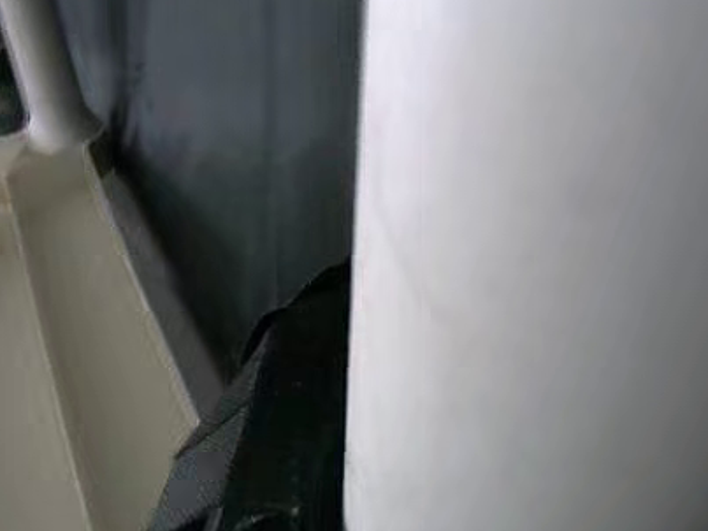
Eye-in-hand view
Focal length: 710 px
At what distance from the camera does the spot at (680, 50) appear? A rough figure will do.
0.04m.
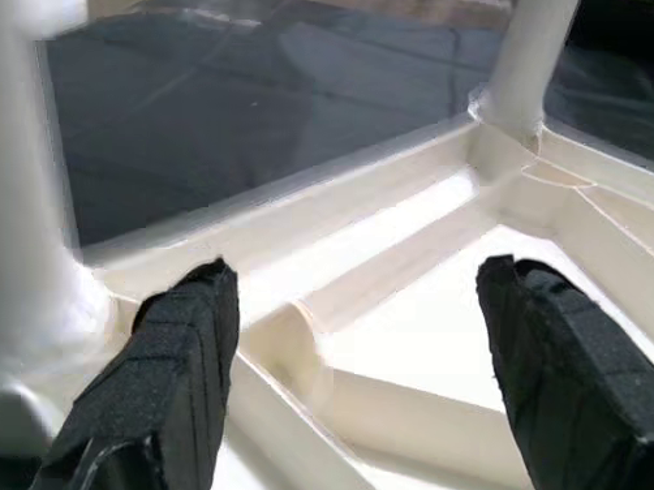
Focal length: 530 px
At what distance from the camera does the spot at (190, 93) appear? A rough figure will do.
0.42m.
